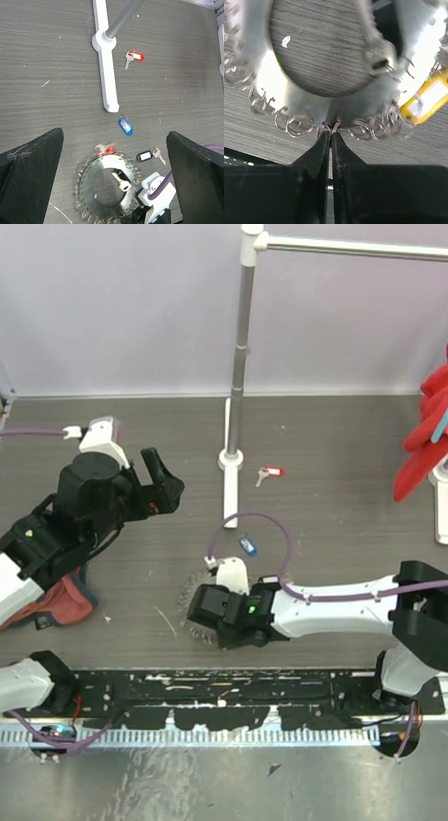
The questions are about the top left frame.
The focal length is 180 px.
The lateral move that lines the hand up with the red-headed key at column 105, row 149 is 25 millimetres left.
The approach-axis offset between the TCP and the black-tagged key at column 144, row 156 is 127 millimetres.
Measured along the approach axis, the fingertips are short of the red-tagged key at column 136, row 57 by 369 millimetres.
The red-headed key at column 105, row 149 appears at a camera distance of 426 millimetres.
As far as I can tell, the blue-tagged key at column 125, row 126 is 457 millimetres from the camera.
